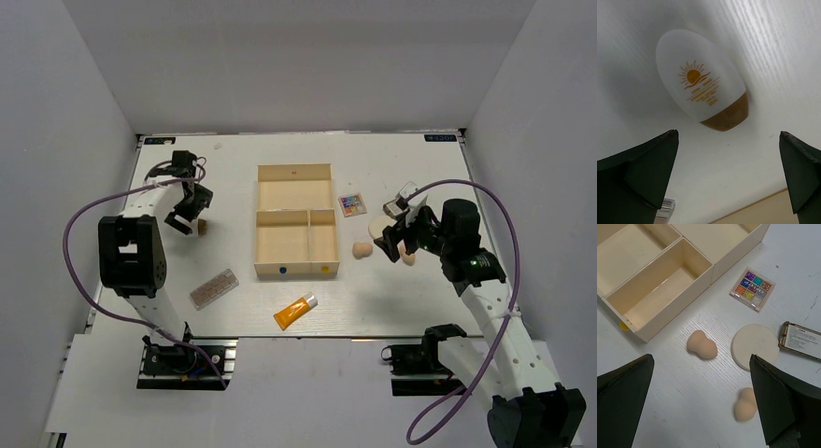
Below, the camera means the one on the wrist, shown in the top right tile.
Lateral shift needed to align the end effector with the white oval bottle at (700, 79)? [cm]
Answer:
left: 2.3 centimeters
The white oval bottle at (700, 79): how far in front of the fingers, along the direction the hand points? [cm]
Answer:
3.7 centimeters
